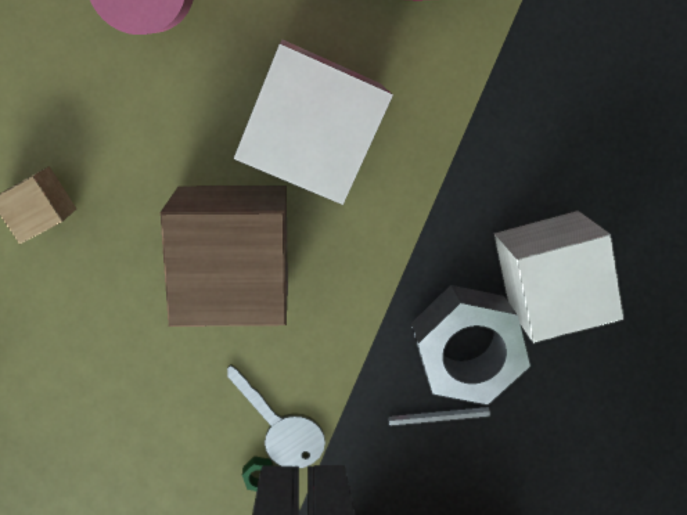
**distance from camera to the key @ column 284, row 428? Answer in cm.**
It's about 31.4 centimeters away.

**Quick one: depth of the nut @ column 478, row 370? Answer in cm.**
30.3 centimeters, roughly.

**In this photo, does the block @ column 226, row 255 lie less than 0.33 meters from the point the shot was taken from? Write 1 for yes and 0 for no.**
1

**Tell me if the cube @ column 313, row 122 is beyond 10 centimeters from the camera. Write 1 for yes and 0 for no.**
1

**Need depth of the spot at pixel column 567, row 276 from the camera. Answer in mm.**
That's 268 millimeters.

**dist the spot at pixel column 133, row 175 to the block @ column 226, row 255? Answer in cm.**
I get 5.8 centimeters.

